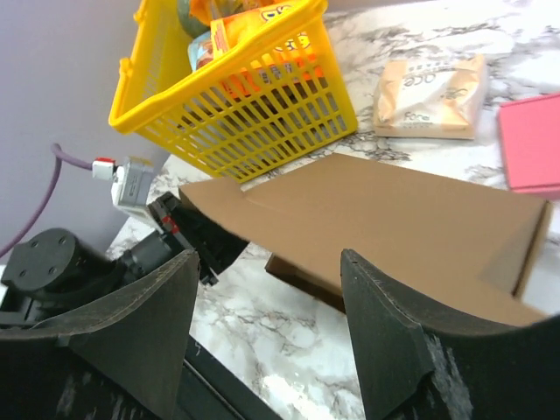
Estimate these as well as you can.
The physical width of the wipes packet at <424, 98> comes out to 0.098m.
The estimated length of the wipes packet at <424, 98> is 0.142m.
